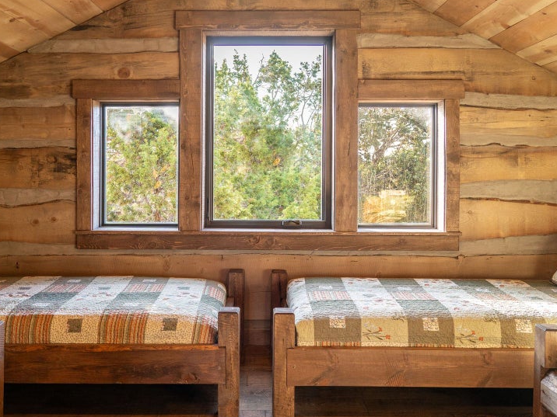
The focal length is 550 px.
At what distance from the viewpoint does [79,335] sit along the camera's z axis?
2.41 meters

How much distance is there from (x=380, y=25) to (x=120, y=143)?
1.75m

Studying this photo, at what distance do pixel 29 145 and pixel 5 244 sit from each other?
63 centimetres

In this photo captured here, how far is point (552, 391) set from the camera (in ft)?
7.04

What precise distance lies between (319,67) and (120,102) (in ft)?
4.13

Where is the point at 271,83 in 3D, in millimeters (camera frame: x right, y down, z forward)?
(-42, -781, 3426)

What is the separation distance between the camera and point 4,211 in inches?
130

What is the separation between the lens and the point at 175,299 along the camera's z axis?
2717 millimetres

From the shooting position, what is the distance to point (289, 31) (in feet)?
10.8

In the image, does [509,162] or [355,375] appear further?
[509,162]

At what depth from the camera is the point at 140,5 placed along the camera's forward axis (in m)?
3.27

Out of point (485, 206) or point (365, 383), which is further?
point (485, 206)

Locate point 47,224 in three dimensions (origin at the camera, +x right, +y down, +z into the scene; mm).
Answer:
(-1413, 100, 3312)

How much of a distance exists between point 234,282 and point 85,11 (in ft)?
5.87

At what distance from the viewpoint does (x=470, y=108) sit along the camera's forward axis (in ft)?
10.9

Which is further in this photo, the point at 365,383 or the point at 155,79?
the point at 155,79

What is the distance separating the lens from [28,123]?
10.8ft

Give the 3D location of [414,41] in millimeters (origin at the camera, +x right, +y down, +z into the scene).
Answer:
(807, -995, 3292)

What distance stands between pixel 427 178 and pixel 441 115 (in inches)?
15.7

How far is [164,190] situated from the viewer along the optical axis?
3444mm

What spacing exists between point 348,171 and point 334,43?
2.53 feet
